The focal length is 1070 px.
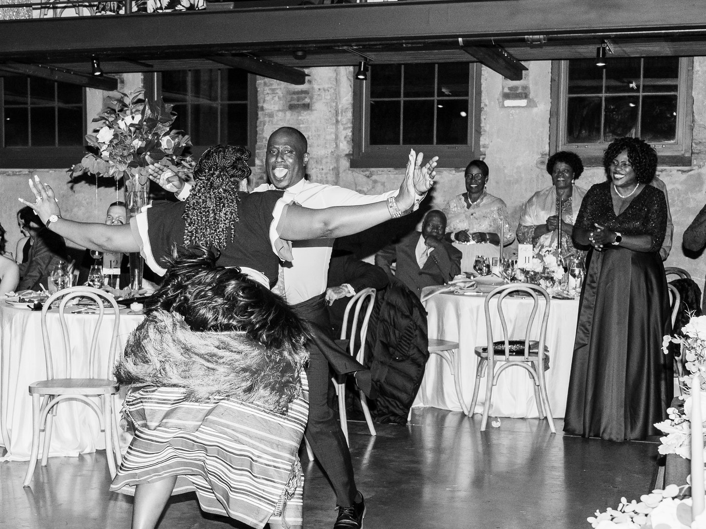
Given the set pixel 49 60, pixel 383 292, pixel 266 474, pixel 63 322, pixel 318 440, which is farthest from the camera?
pixel 49 60

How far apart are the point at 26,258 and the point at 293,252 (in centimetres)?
609

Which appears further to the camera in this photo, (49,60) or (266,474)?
(49,60)

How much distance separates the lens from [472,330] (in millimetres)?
7055

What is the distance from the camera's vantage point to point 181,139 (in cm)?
550

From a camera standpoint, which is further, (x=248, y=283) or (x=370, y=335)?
(x=370, y=335)

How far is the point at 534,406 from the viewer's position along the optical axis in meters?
7.04

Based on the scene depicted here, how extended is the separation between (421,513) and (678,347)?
222 centimetres

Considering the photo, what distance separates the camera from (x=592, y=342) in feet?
20.4

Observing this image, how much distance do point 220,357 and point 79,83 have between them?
740 centimetres

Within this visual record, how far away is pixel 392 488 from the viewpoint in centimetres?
510

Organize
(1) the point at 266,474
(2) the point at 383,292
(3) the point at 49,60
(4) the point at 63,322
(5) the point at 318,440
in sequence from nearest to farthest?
(1) the point at 266,474 → (5) the point at 318,440 → (4) the point at 63,322 → (2) the point at 383,292 → (3) the point at 49,60

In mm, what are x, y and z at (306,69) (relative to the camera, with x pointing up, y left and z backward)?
(1870, 452, -10308)

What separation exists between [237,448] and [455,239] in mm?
5668

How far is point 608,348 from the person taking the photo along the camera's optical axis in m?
6.17

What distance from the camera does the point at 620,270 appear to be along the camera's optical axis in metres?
6.16

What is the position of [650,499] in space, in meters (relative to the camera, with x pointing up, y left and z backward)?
(-0.31, -0.39, -1.42)

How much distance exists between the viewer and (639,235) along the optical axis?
6.12 metres

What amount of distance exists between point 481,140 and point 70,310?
5370mm

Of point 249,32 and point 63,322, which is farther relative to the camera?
point 249,32

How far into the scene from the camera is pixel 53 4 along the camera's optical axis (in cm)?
807

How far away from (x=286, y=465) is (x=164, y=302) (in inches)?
25.8

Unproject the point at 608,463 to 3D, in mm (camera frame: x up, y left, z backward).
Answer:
(-1052, -1344, -5676)
